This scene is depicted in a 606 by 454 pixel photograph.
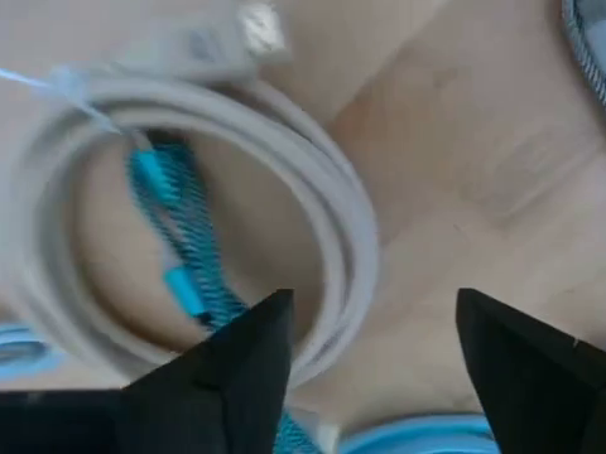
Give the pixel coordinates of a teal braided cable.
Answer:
(182, 278)

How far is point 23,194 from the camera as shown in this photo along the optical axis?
0.146 m

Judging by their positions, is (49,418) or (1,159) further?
(1,159)

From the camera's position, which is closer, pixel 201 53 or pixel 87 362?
pixel 201 53

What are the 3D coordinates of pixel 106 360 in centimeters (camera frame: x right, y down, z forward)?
(-7.9, 5.4, 17.0)

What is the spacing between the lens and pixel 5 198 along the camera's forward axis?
14.7 centimetres

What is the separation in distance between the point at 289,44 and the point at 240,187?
0.161 ft

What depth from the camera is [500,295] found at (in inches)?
6.41

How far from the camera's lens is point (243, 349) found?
72mm

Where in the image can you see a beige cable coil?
(317, 212)

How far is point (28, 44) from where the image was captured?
4.95 inches

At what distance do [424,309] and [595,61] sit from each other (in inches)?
4.19

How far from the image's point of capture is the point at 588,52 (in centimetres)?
12.2

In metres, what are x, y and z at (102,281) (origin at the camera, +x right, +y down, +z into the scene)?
(-0.076, 0.021, 0.162)

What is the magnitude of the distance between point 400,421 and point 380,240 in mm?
99

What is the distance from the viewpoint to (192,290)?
0.134 metres

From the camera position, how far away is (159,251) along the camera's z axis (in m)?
0.155

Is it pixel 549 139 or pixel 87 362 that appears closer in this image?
pixel 549 139

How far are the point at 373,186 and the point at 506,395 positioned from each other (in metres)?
0.083
